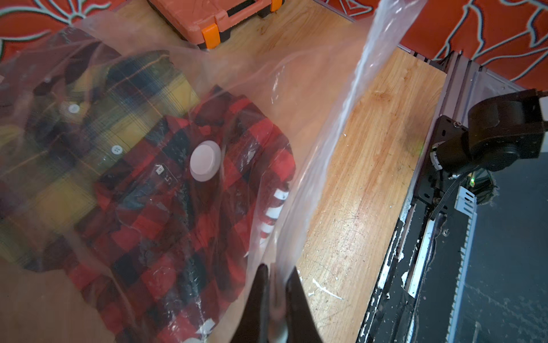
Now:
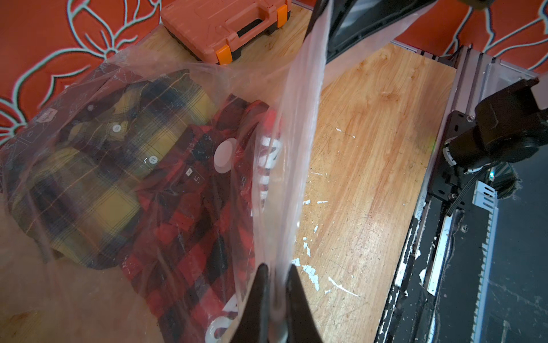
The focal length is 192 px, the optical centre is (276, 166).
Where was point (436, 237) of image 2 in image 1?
[419, 240]
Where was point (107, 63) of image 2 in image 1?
[73, 29]
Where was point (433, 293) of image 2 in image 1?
[413, 295]
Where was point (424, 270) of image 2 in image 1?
[406, 273]
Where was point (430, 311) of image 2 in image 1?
[410, 313]
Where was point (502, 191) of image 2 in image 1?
[481, 197]
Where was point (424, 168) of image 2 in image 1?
[411, 171]
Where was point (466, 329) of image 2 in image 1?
[442, 331]
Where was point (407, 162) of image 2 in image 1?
[395, 164]
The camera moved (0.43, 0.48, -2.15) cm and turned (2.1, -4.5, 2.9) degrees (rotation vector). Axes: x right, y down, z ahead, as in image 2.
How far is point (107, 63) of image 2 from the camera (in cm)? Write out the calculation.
In image 1: (73, 29)
Lens distortion: small, but non-square pixels can throw off triangulation
Depth by eye ≈ 44.6 cm
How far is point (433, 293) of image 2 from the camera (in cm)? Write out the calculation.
In image 1: (413, 295)
Lens distortion: small, but non-square pixels can throw off triangulation
Depth by eye ≈ 29.7 cm
